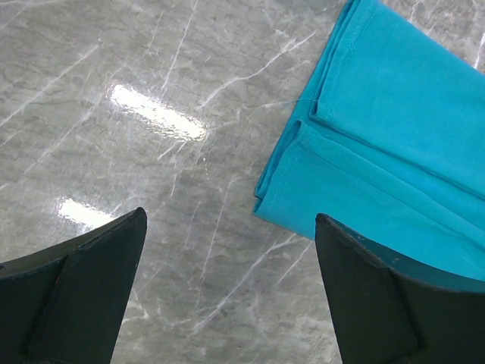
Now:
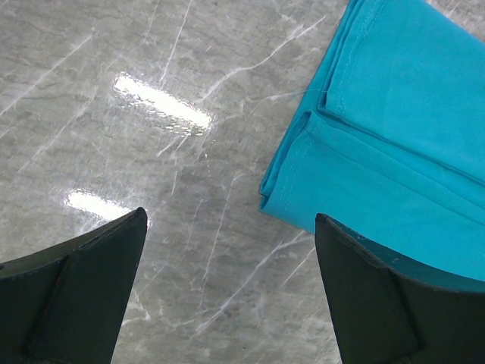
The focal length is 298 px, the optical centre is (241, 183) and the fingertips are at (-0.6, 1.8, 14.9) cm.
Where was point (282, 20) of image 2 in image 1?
[276, 35]
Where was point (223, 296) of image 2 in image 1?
[220, 295]
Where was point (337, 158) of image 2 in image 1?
[326, 166]
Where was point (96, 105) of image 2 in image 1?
[101, 111]
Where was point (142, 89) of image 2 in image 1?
[144, 96]
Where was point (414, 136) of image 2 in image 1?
[399, 144]
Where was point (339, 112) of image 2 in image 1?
[329, 120]
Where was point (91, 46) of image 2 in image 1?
[97, 56]
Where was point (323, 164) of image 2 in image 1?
[313, 169]
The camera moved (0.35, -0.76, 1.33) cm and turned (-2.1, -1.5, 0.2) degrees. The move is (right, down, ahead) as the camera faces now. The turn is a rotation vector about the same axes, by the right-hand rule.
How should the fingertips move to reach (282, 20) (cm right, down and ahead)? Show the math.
Same point in image 1: (276, 35)
Lens distortion: small
Without the rotation = (276, 35) rotated by (2.1, 1.5, -0.2) degrees = (284, 20)
Parallax in x = 284 - 282 = 2 px, too small to triangulate
Depth by eye ≈ 24.8 cm
Right of the camera = (x - centre x) · depth / focal length = (282 - 241) · 24.8 / 298 = 3.4 cm
Down from the camera = (y - centre y) · depth / focal length = (20 - 183) · 24.8 / 298 = -13.6 cm
From the fingertips = (right, down, depth) - fingertips = (3.4, -13.6, 24.8) - (-0.6, 1.8, 14.9) = (4.0, -15.4, 9.9) cm
Between the fingers? no
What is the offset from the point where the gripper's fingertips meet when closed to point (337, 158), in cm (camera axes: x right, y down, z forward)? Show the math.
Same point in image 1: (326, 166)
Lens distortion: small
Without the rotation = (326, 166) rotated by (2.1, 1.5, -0.2) degrees = (335, 155)
Parallax in y = 155 - 158 = -3 px, too small to triangulate
Depth by eye ≈ 26.0 cm
Right of the camera = (x - centre x) · depth / focal length = (337 - 241) · 26.0 / 298 = 8.4 cm
Down from the camera = (y - centre y) · depth / focal length = (158 - 183) · 26.0 / 298 = -2.2 cm
From the fingertips = (right, down, depth) - fingertips = (8.4, -2.2, 26.0) - (-0.6, 1.8, 14.9) = (9.0, -4.0, 11.1) cm
Between the fingers? no
